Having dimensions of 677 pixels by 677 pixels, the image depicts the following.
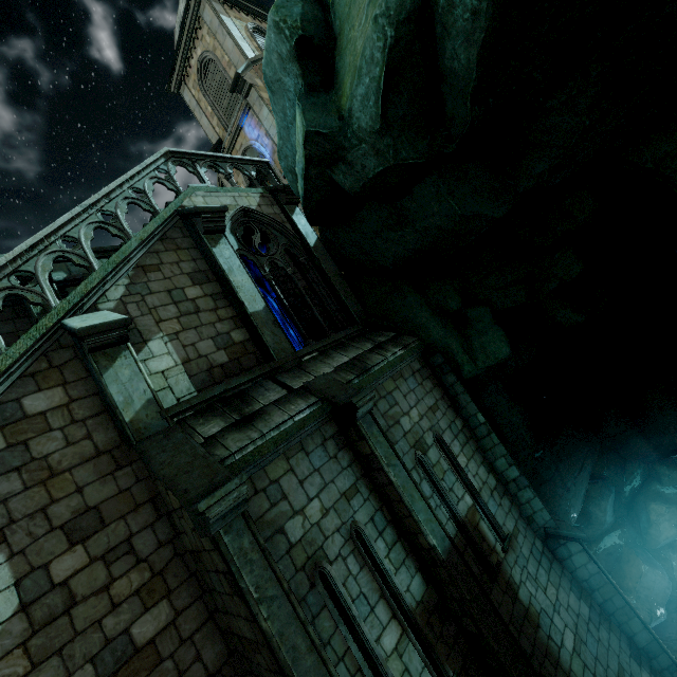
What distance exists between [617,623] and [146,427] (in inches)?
482

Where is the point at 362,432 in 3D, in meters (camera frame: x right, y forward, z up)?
(0.46, 6.56, -1.81)

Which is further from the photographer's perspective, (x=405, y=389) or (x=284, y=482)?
(x=405, y=389)

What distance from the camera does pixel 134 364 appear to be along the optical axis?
5859mm

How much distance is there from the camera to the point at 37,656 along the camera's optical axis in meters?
4.09

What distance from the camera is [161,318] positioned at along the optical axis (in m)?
6.96

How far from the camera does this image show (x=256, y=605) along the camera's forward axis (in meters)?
4.25

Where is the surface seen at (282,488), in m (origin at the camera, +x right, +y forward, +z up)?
(-0.94, 5.74, -2.54)

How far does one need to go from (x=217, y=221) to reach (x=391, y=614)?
879 centimetres

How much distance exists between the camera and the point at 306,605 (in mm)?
5098

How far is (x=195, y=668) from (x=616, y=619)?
10.3 m

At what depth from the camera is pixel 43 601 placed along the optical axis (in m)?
4.32

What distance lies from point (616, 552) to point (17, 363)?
2033 centimetres

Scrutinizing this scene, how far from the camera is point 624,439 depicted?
14.6 meters

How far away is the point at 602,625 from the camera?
8.45 metres

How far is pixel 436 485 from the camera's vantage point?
7.90 metres

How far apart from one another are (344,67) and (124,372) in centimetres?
626

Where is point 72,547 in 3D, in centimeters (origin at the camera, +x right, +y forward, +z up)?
(-369, 470, -290)

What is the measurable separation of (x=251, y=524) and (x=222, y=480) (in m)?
0.71

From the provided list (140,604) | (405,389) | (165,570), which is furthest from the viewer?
(405,389)

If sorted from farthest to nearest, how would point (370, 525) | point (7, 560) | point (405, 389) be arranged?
point (405, 389)
point (370, 525)
point (7, 560)

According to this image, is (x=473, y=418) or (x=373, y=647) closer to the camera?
(x=373, y=647)

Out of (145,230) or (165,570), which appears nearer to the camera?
(165,570)
